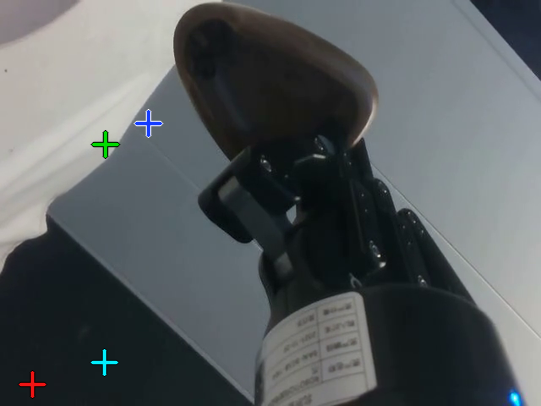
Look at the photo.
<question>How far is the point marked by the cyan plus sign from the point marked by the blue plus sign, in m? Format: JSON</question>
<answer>{"answer_m": 0.66}</answer>
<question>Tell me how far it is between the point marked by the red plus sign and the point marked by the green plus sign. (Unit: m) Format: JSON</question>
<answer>{"answer_m": 0.84}</answer>
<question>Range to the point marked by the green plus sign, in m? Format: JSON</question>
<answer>{"answer_m": 0.72}</answer>
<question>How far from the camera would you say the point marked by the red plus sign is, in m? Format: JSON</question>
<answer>{"answer_m": 1.28}</answer>
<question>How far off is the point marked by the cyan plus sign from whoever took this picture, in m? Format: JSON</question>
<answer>{"answer_m": 1.41}</answer>
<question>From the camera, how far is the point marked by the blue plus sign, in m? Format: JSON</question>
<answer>{"answer_m": 1.33}</answer>
